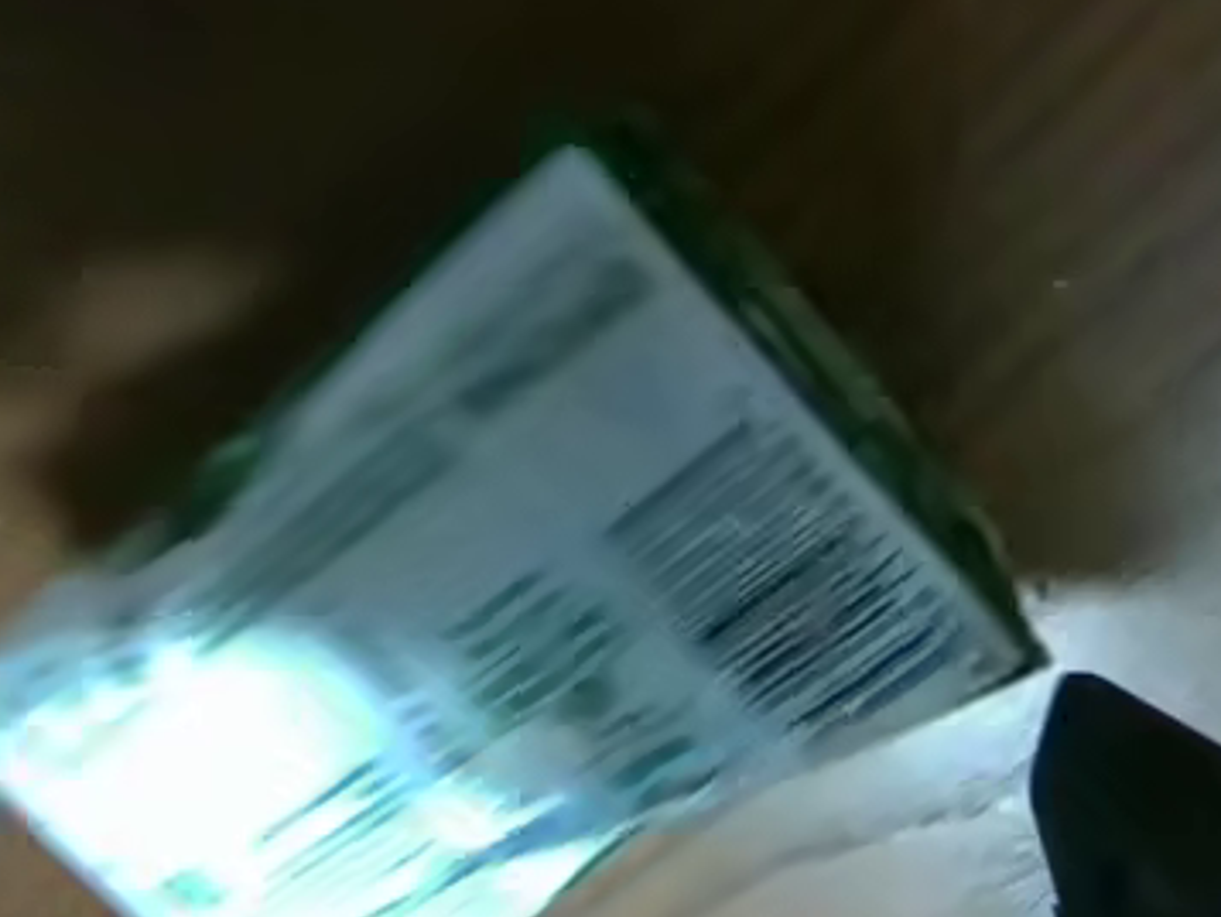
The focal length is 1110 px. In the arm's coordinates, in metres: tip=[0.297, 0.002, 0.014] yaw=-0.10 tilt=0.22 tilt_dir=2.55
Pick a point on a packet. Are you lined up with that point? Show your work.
Packet: at (555, 562)
Where the gripper would land: (507, 758)
Offset right in the image ≈ 0.005 m
Offset up in the image ≈ 0.022 m
Image right, in the arm's axes = (cos(yaw), sin(yaw)) = (cos(-0.10), sin(-0.10)) = (0.995, -0.100)
Image up, in the arm's axes = (-sin(yaw), cos(yaw)) = (0.100, 0.995)
Move = offset right * image right + offset up * image up = 0.005 * (0.995, -0.100) + 0.022 * (0.100, 0.995) = (0.007, 0.021) m
Goal = tip + move = (0.297, 0.002) + (0.007, 0.021) = (0.304, 0.023) m
Length of the move = sqrt(0.007^2 + 0.021^2) = 0.022 m
Lined up (within 0.02 m)? 0.022 >= 0.02, so no
